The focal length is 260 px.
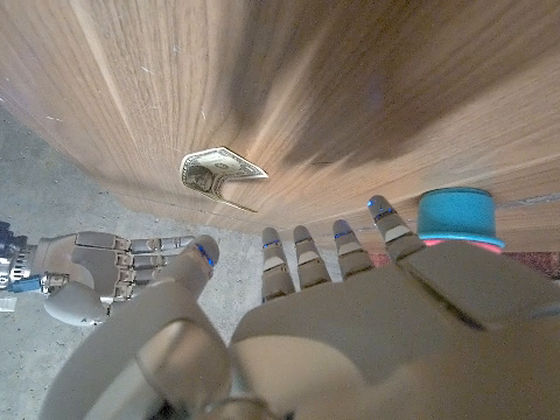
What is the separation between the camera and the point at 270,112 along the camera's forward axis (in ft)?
0.58

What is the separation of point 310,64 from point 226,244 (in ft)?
2.36

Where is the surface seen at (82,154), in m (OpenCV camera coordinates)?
(-0.249, -0.064, 0.314)

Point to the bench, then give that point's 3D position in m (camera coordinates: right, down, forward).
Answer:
[284,81], at (0.002, -0.066, 0.146)

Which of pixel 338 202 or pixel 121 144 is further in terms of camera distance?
pixel 338 202

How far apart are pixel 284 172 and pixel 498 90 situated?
0.570 ft

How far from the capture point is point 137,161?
306 mm

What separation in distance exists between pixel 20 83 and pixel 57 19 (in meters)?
0.10

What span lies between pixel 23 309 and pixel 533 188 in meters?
0.96

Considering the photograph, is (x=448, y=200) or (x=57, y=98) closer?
(x=57, y=98)

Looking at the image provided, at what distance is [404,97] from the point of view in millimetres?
146

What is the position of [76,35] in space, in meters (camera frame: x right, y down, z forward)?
(-0.107, -0.084, 0.132)

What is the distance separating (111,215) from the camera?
70.9cm

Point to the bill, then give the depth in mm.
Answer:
[219,173], 303 mm

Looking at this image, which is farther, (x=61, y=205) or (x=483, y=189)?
(x=61, y=205)

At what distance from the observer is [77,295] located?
0.29 metres

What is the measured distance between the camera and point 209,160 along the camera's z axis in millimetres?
269

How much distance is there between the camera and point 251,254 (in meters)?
0.82

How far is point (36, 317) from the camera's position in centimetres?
61.0
